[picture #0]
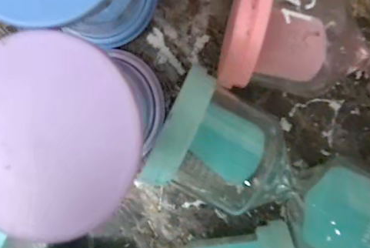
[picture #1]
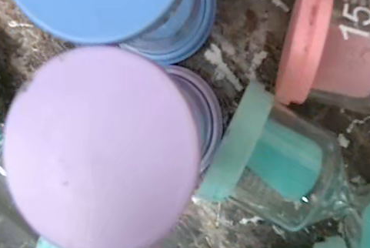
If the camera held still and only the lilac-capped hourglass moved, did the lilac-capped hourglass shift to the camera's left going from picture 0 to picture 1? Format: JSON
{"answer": "no"}

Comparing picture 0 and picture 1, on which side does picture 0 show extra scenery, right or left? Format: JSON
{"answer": "right"}

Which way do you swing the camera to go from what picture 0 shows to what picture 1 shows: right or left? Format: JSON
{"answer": "left"}

